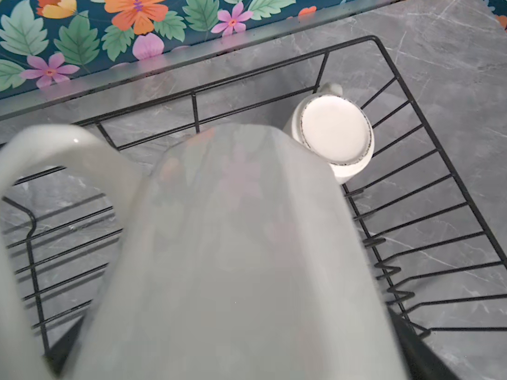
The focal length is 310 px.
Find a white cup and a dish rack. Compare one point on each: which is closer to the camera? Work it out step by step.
White cup: pixel (329, 124), depth ≈ 29.4 cm
Dish rack: pixel (400, 211), depth ≈ 38.8 cm
Depths: 29.4 < 38.8
Answer: white cup
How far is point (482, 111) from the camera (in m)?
0.46
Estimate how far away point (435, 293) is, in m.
0.36
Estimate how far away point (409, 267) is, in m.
0.37
